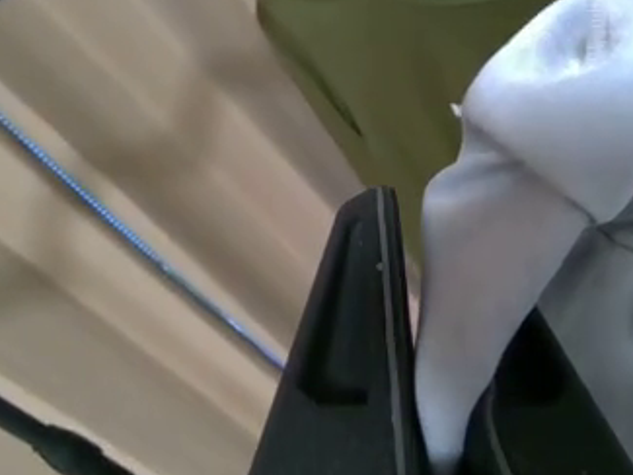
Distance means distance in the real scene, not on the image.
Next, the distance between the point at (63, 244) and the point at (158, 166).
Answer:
13.6 cm.
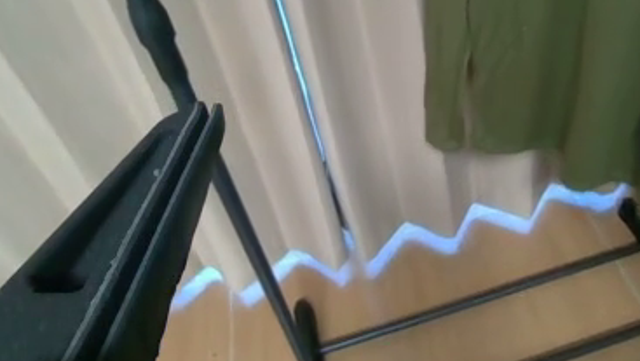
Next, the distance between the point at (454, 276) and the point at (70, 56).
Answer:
80.6 cm.
